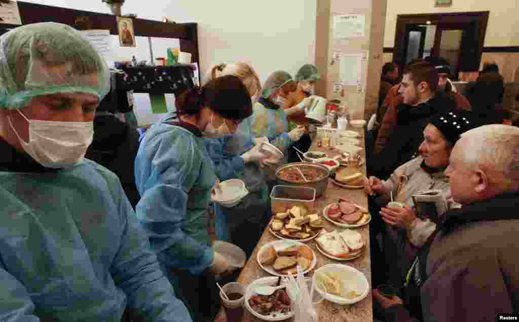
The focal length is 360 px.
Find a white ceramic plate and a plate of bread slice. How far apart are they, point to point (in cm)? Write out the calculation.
White ceramic plate: pixel (281, 248), depth ~ 140.0 cm
Plate of bread slice: pixel (286, 257), depth ~ 132.0 cm
Gap in the image plane ~ 2.2 cm
Depth gap = 140.0 - 132.0 = 8.0 cm
Total distance = sqrt(gap in the image plane**2 + depth gap**2) = sqrt(2.2**2 + 8.0**2) = 8.3 cm
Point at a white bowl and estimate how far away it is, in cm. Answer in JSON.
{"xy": [348, 281], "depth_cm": 123.9}
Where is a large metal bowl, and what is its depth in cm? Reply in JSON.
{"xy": [311, 184], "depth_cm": 173.3}
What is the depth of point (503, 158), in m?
1.086
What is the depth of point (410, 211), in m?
1.580
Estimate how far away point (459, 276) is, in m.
1.024
